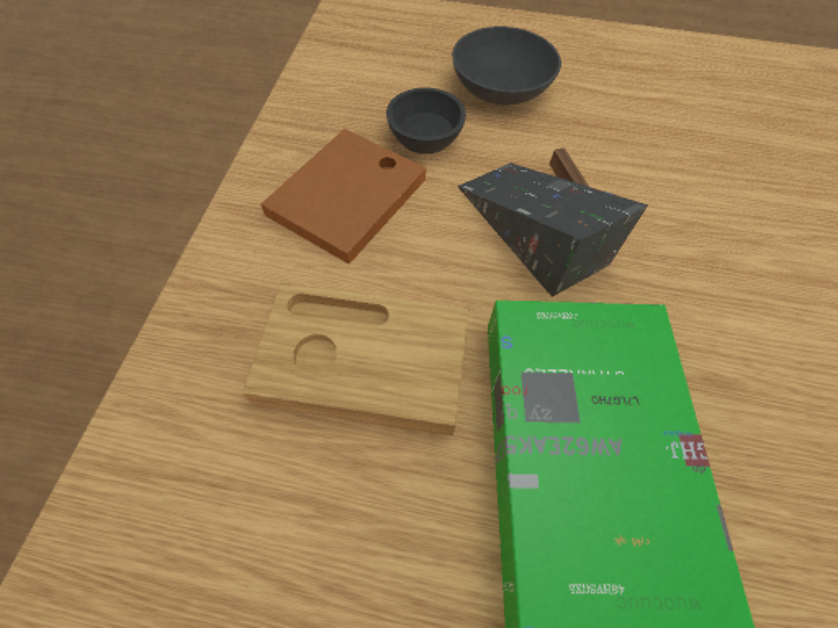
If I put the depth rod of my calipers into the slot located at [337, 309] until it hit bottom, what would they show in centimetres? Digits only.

1.2

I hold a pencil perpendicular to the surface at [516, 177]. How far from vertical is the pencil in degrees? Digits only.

28

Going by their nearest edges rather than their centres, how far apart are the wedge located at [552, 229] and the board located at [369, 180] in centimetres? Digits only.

3.0

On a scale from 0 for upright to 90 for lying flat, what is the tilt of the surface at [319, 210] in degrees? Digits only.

90

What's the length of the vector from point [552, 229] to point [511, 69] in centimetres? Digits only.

27.5

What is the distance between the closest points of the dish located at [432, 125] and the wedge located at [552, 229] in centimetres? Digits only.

4.1

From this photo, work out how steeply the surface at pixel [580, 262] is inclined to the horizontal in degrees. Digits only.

90

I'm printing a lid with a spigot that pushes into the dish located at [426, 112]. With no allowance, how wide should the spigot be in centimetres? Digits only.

6.7

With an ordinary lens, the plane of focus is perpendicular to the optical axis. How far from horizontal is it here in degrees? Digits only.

29

